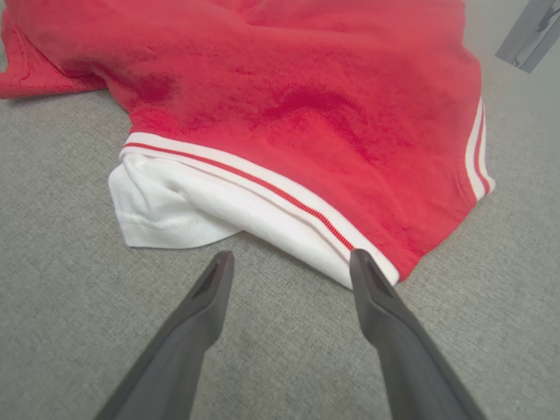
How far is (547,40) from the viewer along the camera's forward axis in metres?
0.441

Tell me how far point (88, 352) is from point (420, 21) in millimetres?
226

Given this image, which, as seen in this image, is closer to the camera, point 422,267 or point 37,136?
point 422,267

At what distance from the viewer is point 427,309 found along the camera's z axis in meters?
0.127

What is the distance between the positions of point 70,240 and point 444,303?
17.8cm

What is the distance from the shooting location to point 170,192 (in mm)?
127

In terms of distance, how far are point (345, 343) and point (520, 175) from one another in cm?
15.8

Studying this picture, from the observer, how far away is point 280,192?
128 millimetres

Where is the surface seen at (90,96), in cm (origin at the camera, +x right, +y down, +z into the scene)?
(-12.4, -7.4, 18.8)

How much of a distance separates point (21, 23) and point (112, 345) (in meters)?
0.215

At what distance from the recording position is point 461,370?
0.115 meters

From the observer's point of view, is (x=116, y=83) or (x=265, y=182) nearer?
(x=265, y=182)

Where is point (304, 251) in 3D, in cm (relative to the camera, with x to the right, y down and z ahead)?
(1.0, 1.8, 12.4)

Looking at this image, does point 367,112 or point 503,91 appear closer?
point 367,112

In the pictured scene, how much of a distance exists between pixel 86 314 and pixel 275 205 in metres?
0.093

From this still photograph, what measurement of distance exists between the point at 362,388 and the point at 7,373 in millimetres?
140

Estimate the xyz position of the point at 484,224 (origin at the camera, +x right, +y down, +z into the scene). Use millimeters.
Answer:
(111, 8, 153)

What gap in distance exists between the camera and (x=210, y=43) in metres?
0.144

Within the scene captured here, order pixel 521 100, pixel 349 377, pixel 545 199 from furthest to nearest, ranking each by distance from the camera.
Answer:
pixel 521 100
pixel 545 199
pixel 349 377

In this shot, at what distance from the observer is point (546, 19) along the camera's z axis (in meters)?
0.426

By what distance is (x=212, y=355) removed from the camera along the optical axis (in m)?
0.116

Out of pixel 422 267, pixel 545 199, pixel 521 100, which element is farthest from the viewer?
pixel 521 100

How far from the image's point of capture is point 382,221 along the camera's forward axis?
0.136 m
